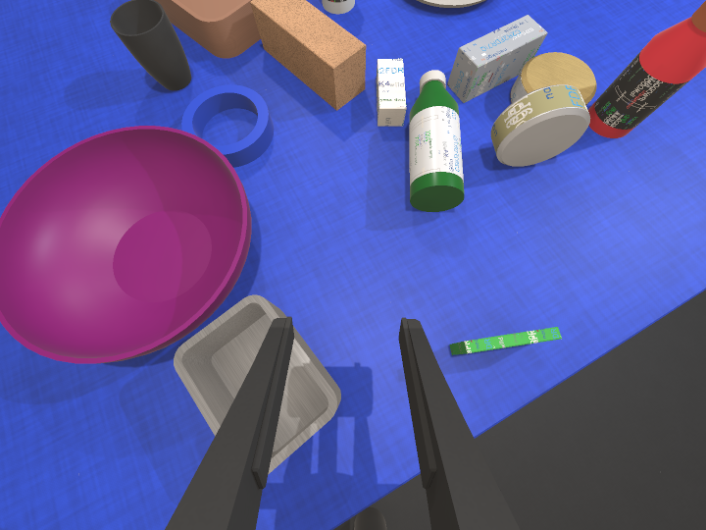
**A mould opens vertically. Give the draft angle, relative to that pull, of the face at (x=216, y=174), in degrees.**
37 deg.

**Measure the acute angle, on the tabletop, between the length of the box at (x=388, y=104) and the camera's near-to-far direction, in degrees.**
3 deg.

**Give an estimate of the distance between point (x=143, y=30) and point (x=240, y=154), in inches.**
7.8 inches.

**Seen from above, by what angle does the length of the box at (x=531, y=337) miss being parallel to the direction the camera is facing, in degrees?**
85 deg.

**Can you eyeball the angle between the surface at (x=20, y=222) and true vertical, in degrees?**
10 deg.

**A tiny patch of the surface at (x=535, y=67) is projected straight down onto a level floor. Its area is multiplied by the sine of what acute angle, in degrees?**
90 deg.

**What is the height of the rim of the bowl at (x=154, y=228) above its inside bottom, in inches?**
2.5 inches.

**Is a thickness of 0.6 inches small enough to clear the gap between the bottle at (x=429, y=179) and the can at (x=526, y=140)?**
Yes.

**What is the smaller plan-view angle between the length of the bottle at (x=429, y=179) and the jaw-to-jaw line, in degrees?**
88 deg.

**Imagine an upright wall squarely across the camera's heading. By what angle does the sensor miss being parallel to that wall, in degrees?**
72 deg.

